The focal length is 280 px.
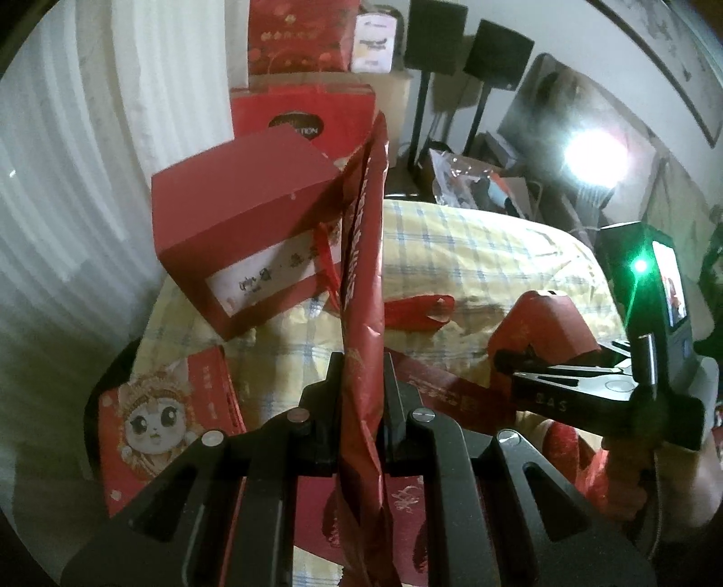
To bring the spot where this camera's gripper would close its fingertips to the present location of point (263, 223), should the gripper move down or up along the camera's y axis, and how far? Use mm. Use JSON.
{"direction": "up", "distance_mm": 74}

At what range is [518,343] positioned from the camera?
187mm

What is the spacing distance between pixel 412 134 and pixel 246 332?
846 millimetres

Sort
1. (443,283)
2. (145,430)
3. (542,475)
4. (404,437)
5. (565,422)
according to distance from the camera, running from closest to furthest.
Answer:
(542,475) < (404,437) < (565,422) < (145,430) < (443,283)

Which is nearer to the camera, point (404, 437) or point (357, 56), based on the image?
point (404, 437)

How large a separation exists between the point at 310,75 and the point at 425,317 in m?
0.562

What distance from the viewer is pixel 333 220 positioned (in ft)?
0.600

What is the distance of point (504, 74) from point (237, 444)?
1.027 meters

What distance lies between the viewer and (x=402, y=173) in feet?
2.314

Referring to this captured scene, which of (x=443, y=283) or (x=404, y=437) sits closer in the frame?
(x=404, y=437)

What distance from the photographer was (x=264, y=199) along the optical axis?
143 millimetres

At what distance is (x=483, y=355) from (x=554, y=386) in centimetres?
12.3

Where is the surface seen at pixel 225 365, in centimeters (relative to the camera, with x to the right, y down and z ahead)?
(-9.7, 5.4, 18.0)

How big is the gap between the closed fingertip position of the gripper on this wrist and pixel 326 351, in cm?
9.7

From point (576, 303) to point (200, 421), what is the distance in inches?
16.51

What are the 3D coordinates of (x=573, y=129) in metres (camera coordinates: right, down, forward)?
(0.707, -0.533, 0.599)

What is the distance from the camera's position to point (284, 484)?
5.1 cm

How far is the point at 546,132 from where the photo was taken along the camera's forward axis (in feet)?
2.333

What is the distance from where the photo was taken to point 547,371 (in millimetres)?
130

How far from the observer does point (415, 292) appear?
0.267 m

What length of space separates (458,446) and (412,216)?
300 millimetres

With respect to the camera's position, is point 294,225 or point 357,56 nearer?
point 294,225

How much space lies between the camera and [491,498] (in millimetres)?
55

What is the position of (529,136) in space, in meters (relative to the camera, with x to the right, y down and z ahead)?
(0.625, -0.569, 0.772)

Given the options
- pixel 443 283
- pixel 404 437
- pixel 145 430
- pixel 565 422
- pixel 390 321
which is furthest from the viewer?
pixel 443 283

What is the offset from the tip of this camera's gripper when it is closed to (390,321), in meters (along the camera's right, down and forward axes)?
(0.027, -0.008, 0.112)

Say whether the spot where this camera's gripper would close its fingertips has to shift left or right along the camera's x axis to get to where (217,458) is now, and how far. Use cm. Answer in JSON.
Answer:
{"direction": "left", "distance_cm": 3.8}
